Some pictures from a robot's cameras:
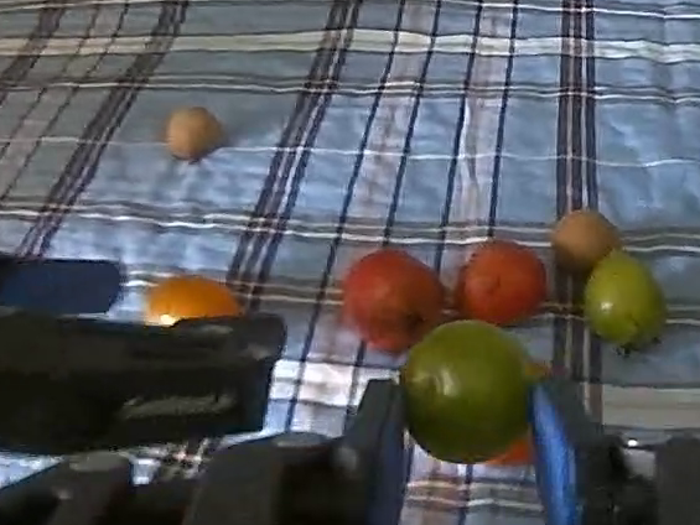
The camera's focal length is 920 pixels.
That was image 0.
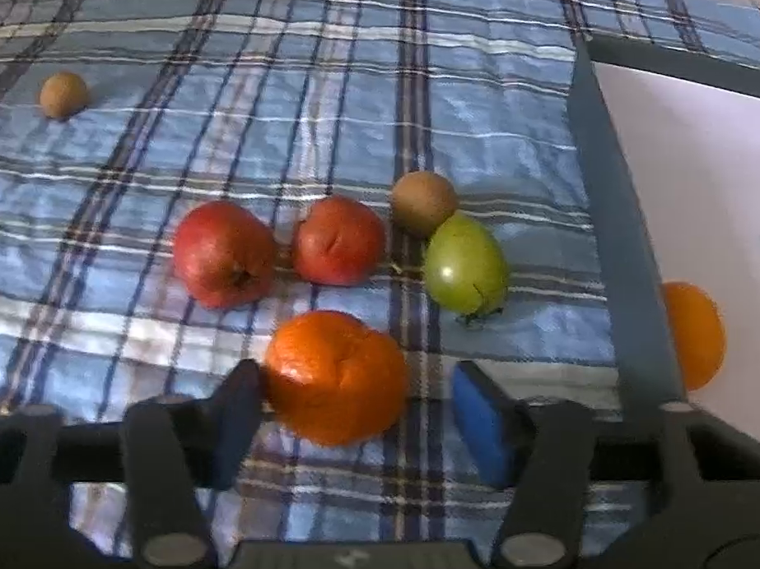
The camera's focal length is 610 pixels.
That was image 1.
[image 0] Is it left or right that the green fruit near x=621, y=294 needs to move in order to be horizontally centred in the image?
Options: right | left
left
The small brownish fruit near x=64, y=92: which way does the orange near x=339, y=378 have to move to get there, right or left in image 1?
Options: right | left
left
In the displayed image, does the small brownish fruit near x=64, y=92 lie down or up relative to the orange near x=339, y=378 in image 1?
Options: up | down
up
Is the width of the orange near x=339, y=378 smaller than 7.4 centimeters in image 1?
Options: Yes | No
Yes
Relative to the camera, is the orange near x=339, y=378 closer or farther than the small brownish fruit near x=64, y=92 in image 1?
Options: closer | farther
closer
